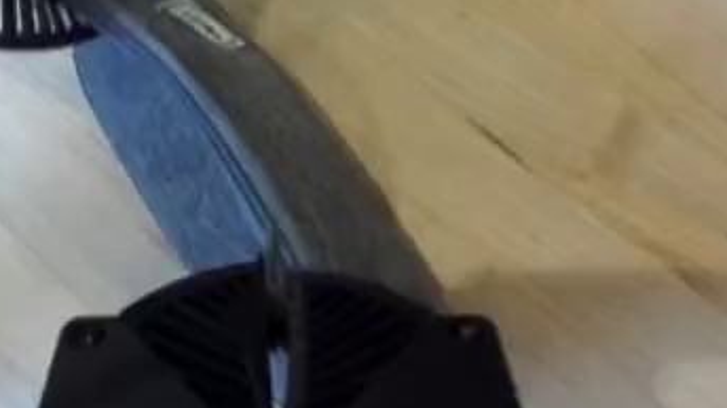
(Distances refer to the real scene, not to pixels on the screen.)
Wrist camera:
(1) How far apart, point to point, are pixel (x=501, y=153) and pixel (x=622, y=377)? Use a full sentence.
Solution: Between pixel (x=501, y=153) and pixel (x=622, y=377), the distance is 10.6 centimetres.
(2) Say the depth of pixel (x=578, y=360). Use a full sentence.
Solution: The estimated depth of pixel (x=578, y=360) from the camera is 33.6 centimetres.
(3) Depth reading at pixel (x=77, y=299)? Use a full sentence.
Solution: From the lens, pixel (x=77, y=299) is about 36.8 centimetres away.
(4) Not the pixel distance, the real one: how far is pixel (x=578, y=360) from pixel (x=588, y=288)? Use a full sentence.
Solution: Taking depth into account, pixel (x=578, y=360) and pixel (x=588, y=288) are 3.1 centimetres apart.
